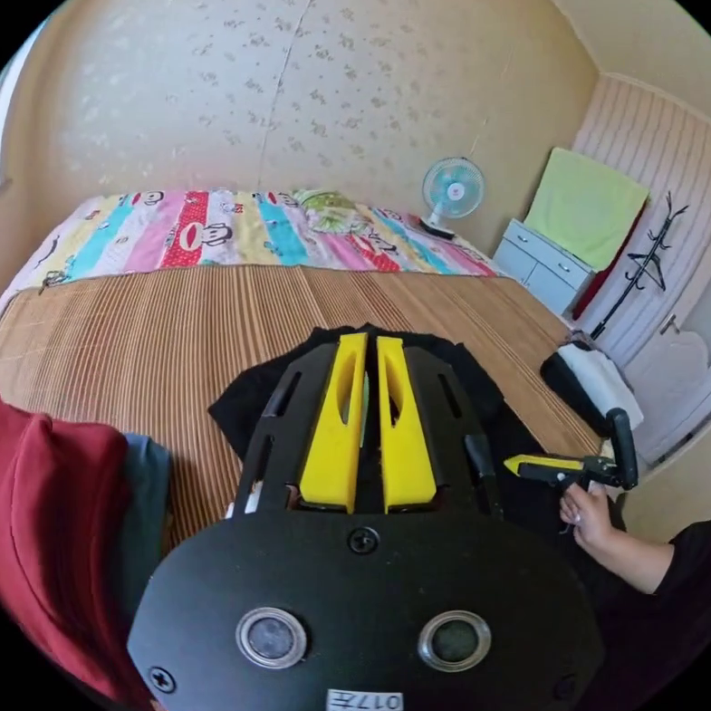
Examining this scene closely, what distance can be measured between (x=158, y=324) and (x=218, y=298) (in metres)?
0.146

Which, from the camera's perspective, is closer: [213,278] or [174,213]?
[213,278]

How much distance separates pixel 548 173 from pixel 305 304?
2572 millimetres

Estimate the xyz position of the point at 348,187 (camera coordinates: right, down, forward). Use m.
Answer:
(-0.056, -0.955, 1.264)

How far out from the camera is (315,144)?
1030 mm

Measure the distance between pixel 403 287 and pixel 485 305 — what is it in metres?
0.346

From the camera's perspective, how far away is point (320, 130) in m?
0.982

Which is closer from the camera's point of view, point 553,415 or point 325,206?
point 553,415

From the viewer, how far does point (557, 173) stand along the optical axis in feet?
4.743

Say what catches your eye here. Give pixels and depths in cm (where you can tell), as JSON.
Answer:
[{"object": "patterned sheet", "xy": [235, 229], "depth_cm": 76.8}, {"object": "striped bamboo mat", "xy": [145, 324], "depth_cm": 40.4}, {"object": "black long sleeve", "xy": [480, 388]}]

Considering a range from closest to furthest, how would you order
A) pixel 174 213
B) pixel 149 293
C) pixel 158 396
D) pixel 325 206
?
pixel 158 396 < pixel 149 293 < pixel 174 213 < pixel 325 206

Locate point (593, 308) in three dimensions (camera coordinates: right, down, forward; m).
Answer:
(2.197, -0.409, 1.688)

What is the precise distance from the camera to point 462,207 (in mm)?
1264

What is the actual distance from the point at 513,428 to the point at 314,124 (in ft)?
4.917

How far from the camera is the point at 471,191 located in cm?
118.0

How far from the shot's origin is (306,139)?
99.4 cm

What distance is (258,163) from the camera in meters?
1.005

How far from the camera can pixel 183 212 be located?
783 millimetres
